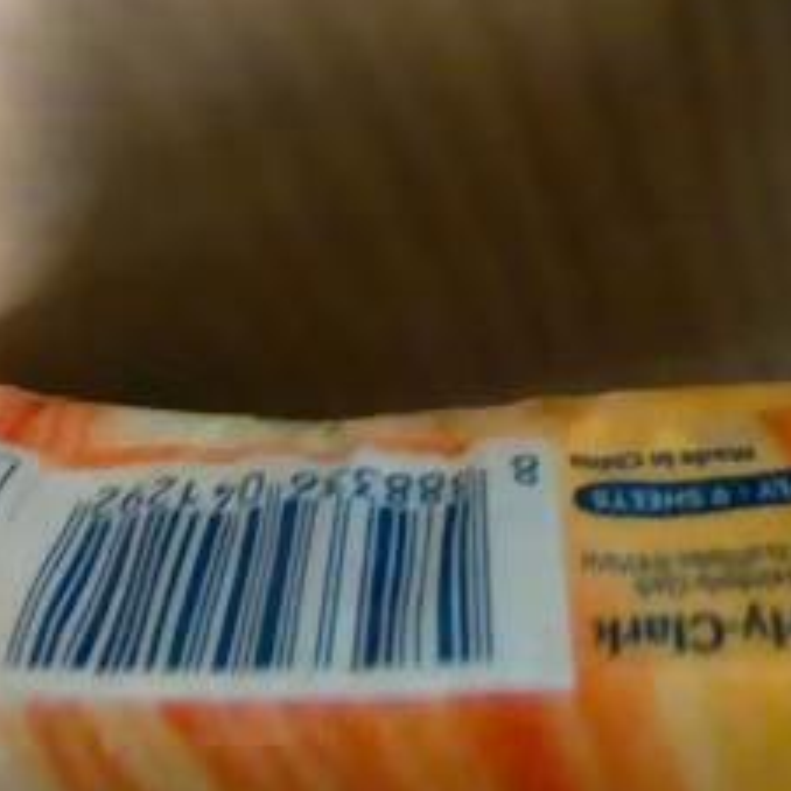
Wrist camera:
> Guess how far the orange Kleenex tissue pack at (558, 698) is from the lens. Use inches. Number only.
2.1
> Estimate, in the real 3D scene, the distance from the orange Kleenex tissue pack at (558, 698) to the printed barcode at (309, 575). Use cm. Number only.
1.5
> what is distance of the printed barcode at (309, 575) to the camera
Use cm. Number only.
5.9
